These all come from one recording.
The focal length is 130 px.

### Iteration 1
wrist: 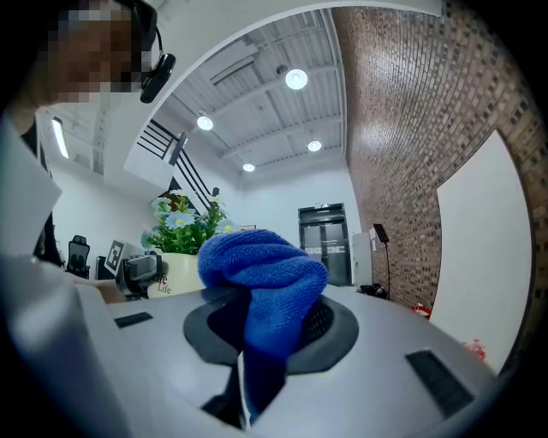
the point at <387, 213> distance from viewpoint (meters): 2.18
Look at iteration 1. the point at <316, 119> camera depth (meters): 4.24

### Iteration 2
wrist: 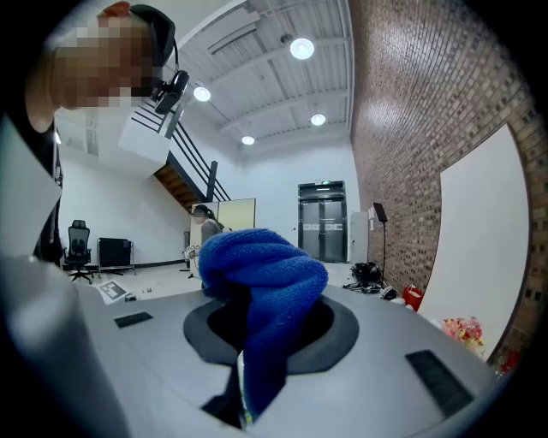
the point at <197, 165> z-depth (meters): 3.80
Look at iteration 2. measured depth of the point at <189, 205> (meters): 3.88
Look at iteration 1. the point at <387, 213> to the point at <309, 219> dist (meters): 3.38
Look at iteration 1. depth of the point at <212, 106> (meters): 3.64
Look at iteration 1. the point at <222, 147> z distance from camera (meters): 5.61
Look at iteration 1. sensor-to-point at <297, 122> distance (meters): 4.49
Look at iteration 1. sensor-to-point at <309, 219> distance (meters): 5.44
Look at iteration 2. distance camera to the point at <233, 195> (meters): 6.24
